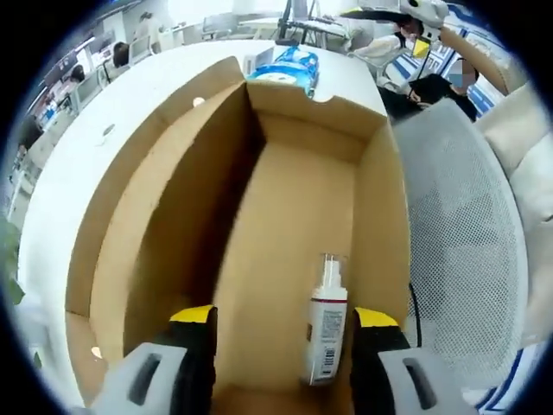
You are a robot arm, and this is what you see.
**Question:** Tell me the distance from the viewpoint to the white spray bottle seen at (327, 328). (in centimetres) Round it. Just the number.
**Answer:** 13

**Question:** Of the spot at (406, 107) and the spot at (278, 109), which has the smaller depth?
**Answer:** spot at (278, 109)

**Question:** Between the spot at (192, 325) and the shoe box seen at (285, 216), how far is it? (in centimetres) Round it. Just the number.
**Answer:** 14

